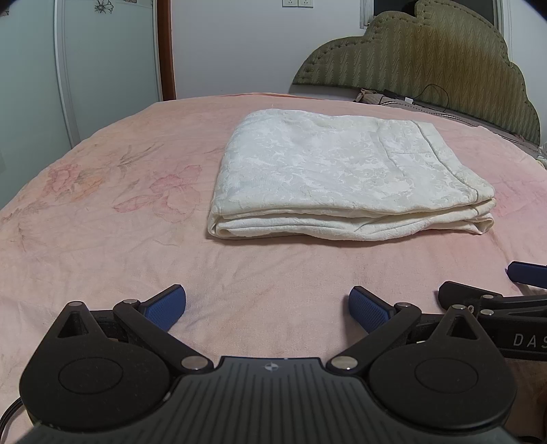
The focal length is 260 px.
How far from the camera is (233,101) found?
1.952ft

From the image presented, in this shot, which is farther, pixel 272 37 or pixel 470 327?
pixel 272 37

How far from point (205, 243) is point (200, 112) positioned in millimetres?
423

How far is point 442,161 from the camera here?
256 millimetres

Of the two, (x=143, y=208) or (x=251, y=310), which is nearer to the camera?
(x=251, y=310)

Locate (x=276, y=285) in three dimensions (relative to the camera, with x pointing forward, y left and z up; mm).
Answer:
(164, -4, -37)

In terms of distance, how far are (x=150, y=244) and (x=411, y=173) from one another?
259 millimetres

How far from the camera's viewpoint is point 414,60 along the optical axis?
110.7cm

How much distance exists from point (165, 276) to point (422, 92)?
67.67 inches

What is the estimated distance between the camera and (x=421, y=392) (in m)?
0.044

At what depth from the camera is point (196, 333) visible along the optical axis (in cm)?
13.4

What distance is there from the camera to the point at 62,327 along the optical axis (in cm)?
6.3

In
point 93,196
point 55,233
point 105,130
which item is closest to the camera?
point 55,233

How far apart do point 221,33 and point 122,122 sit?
113.5cm

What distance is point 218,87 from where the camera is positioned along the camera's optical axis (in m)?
1.373

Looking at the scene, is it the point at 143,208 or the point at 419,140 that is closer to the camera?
the point at 143,208

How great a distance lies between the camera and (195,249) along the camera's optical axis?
18.9 centimetres

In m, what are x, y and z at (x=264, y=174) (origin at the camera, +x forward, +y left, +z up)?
(0.213, 0.005, 0.046)

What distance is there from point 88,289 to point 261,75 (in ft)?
4.976

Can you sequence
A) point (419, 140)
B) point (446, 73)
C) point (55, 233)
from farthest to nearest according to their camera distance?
point (446, 73), point (419, 140), point (55, 233)

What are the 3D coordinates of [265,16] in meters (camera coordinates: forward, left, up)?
(1.083, 0.027, 1.218)

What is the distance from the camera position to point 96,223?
20.5cm

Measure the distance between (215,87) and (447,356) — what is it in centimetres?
164.5
